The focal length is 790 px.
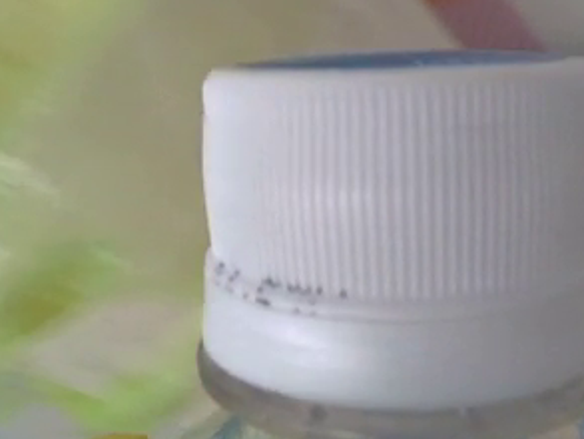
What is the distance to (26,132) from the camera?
0.217 m

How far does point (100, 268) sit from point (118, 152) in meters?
0.038

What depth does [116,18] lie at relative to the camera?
0.219m

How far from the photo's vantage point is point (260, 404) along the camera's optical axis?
2.79 inches

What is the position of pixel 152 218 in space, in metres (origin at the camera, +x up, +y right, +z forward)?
(0.001, -0.040, 0.236)

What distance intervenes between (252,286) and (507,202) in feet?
0.077

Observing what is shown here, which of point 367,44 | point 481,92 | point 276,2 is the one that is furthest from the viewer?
point 367,44

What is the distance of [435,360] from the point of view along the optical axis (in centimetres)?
6.3

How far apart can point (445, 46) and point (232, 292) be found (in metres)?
0.292

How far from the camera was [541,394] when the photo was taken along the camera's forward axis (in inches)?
2.60

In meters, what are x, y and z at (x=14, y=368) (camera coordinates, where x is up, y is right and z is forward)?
(-0.052, -0.097, 0.295)

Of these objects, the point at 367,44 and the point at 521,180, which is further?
the point at 367,44

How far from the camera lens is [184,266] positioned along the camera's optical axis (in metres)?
0.248

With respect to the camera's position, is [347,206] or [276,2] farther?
[276,2]

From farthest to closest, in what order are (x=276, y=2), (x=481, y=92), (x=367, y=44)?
(x=367, y=44) → (x=276, y=2) → (x=481, y=92)

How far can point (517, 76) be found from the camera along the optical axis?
60mm

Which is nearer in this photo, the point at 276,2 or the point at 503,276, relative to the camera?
the point at 503,276

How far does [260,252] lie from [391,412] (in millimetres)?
17

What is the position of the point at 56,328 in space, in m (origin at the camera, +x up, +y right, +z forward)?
(-0.036, -0.077, 0.274)

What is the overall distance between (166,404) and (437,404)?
240mm

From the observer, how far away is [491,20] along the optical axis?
0.513 meters

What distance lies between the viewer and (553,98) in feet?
0.201
